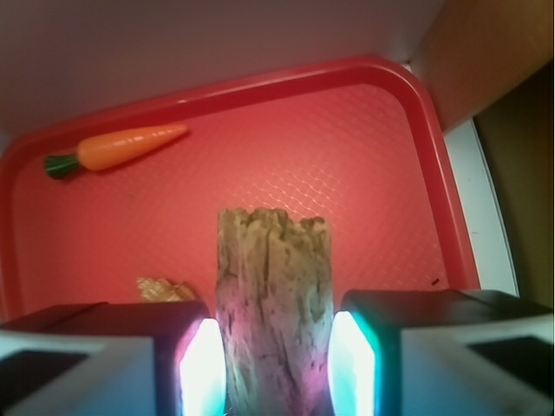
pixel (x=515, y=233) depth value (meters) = 0.23
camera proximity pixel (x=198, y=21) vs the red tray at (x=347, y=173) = pixel (x=198, y=21)
